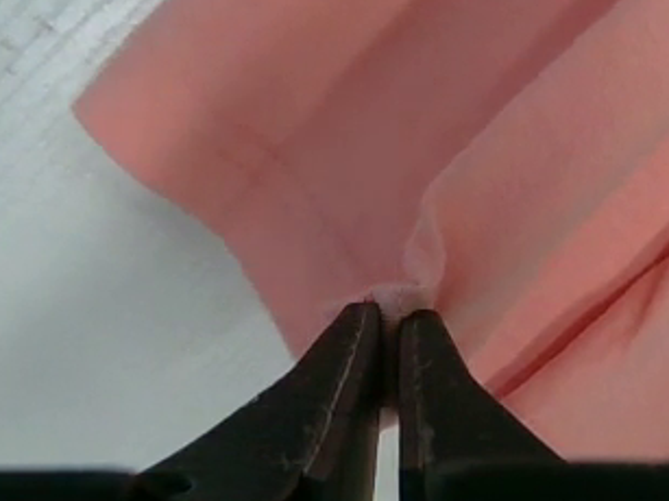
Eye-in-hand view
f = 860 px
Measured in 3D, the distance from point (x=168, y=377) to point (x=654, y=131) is 14 cm.
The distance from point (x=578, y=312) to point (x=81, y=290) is 13 cm.
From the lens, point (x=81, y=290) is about 22 cm away.
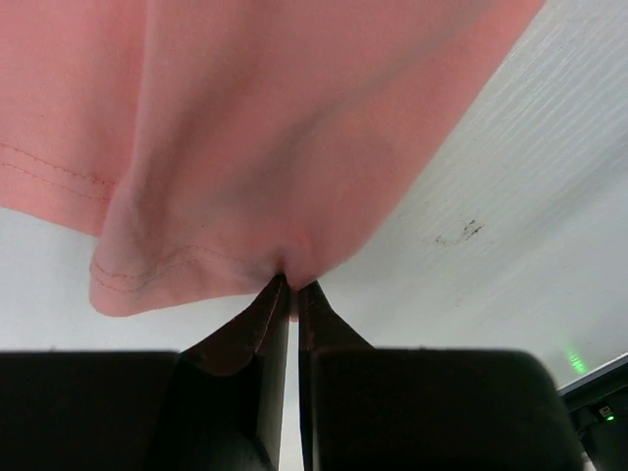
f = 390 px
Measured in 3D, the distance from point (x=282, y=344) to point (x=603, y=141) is 12 cm.
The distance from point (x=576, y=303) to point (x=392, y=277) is 9 cm.
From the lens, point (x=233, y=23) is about 9 cm away.
